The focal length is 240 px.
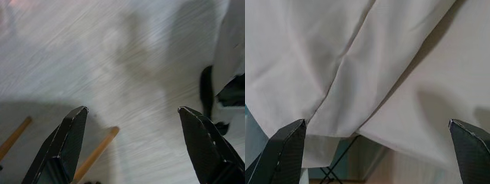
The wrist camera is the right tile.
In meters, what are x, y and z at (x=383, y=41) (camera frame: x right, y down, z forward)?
(0.010, -0.032, 0.153)

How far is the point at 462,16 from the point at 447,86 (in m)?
0.043

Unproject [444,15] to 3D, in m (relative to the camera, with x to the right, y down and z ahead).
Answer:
(0.048, -0.048, 0.154)

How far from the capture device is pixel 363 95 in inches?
7.49

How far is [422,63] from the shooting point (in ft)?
0.556

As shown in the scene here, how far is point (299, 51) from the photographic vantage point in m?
0.154

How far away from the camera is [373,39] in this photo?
15.3 centimetres

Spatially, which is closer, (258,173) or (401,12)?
(258,173)

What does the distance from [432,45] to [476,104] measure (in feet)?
0.156

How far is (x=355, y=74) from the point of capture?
0.172 meters

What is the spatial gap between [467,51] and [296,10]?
0.343ft

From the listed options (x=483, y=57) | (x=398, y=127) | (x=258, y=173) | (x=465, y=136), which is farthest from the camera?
(x=398, y=127)

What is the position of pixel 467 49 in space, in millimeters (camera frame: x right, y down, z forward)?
(59, -25, 144)

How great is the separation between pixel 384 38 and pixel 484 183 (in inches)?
3.88

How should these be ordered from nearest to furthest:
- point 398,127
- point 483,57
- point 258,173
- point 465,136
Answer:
1. point 258,173
2. point 465,136
3. point 483,57
4. point 398,127

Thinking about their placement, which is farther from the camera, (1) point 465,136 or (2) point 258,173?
(1) point 465,136

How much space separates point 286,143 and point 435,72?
0.110 metres

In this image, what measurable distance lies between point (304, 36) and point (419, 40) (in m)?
0.072

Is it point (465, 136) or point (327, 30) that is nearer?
point (465, 136)

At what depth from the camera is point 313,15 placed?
14.3cm

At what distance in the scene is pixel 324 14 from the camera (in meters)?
0.144

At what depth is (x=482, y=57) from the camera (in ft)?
0.451

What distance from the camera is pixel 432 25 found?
0.487 ft
